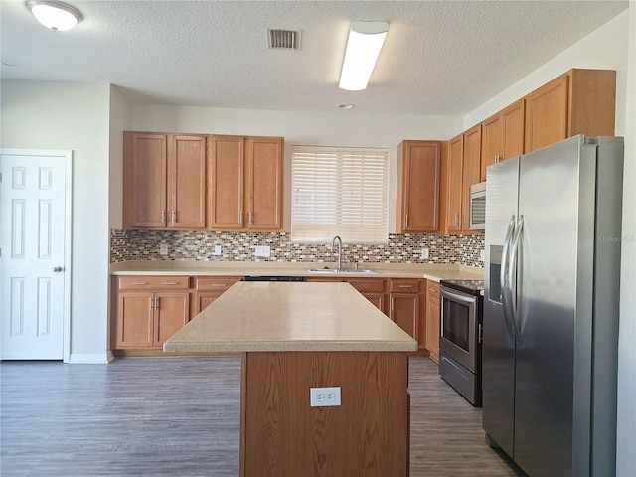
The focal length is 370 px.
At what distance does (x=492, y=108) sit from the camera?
13.2 ft

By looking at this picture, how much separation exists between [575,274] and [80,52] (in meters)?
3.89

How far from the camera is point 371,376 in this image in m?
1.43

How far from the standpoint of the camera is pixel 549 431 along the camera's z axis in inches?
73.2

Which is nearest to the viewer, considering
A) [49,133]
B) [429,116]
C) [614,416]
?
[614,416]

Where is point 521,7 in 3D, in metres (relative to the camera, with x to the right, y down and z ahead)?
(1.30, -1.48, 2.38)

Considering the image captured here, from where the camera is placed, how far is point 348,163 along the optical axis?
4762 mm

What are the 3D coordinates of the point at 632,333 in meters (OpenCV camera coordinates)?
(1.43, 0.43, 1.68)

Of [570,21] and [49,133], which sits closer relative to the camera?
[570,21]

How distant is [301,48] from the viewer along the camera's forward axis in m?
2.96

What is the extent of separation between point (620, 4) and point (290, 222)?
3.49 metres

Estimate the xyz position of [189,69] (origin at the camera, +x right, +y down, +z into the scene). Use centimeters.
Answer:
(-118, -155, 340)

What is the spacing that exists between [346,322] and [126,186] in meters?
3.48

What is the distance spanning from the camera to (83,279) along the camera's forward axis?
3.82 m

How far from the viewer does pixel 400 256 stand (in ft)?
15.7

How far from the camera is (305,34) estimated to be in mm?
2760

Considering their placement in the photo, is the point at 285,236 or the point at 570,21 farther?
the point at 285,236

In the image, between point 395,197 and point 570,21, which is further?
point 395,197

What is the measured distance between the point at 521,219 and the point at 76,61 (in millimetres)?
3797

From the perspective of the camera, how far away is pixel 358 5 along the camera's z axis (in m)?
2.40

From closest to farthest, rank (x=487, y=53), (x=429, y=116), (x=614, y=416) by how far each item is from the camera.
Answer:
(x=614, y=416) → (x=487, y=53) → (x=429, y=116)

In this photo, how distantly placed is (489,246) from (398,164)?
2.43 metres

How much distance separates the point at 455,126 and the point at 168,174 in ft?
11.7
